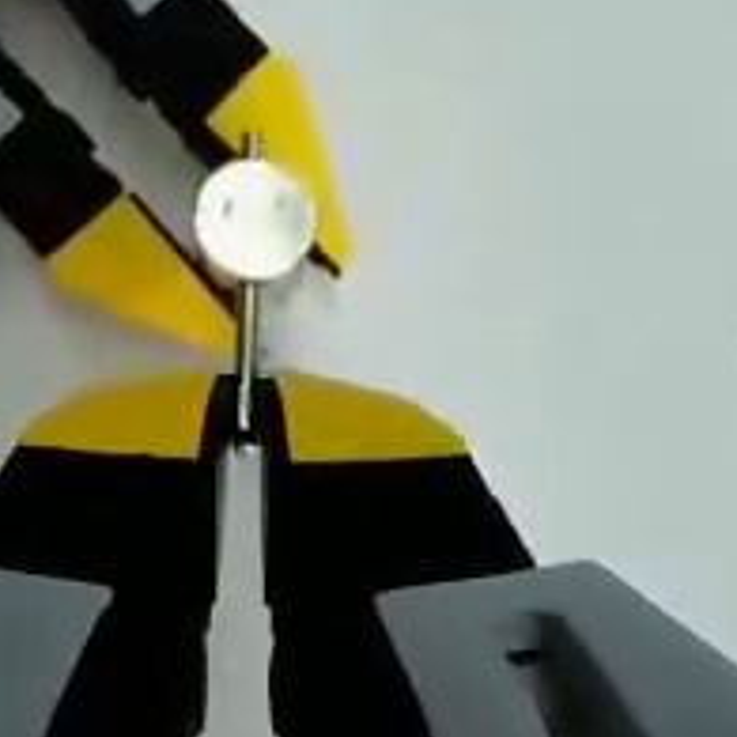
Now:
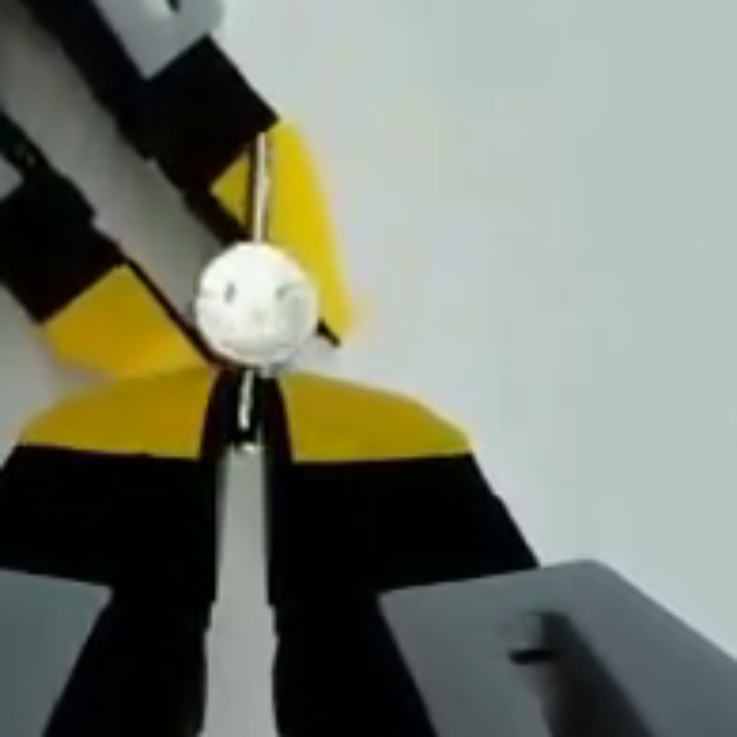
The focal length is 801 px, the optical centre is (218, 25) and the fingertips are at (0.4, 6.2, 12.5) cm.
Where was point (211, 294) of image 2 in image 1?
[209, 210]
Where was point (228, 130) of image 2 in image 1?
[220, 64]
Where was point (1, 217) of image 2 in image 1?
[4, 154]
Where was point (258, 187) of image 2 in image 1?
[252, 116]
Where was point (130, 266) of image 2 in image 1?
[130, 197]
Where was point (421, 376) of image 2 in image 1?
[417, 370]
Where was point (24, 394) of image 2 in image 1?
[28, 343]
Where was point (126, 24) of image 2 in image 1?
out of view
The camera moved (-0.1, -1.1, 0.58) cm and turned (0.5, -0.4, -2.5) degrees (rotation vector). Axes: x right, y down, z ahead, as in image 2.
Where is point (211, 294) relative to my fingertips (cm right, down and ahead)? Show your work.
In image 1: (209, 210)
Lens distortion: too large to triangulate
Estimated depth ≈ 12.2 cm
Right of the camera ≈ -0.1 cm
Down from the camera ≈ 4.3 cm
Offset = (right, down, depth) - fingertips = (-0.1, 4.3, 12.2) - (0.4, 6.2, 12.5) = (-0.5, -1.9, -0.3) cm
If I closed now, would that point be between the fingertips? no
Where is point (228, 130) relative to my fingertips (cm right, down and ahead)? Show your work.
In image 1: (220, 64)
Lens distortion: small
With the camera's turn undone = (220, 64) rotated by (-0.5, 0.4, 2.5) degrees = (224, 71)
Disparity in y = 71 - 130 = -59 px
Pixels from centre = 71 - 25 = 46 px
Depth = (focal length × move down - pixels from centre × move ahead) / disparity = (801 × (-1.1) - 46 × 0.58) / (-59) = (-881.1 - 26.68) / (-59) = -907.78 / (-59) = 15.4 cm
Right of the camera = (x - centre x) × depth / focal length = (228 - 218) × 15.4 / 801 = 0.2 cm
Down from the camera = (y - centre y) × depth / focal length = (130 - 25) × 15.4 / 801 = 2.0 cm
Offset = (right, down, depth) - fingertips = (0.2, 2.0, 15.4) - (0.4, 6.2, 12.5) = (-0.2, -4.2, 2.9) cm
If I closed now, would that point be between the fingertips? no
